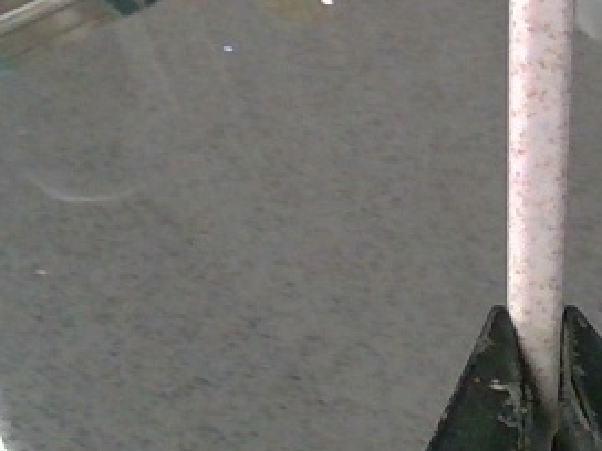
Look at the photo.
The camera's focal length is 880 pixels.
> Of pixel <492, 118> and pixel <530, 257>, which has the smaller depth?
pixel <530, 257>
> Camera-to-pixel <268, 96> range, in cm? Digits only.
61.7
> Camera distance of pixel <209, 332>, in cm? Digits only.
46.9
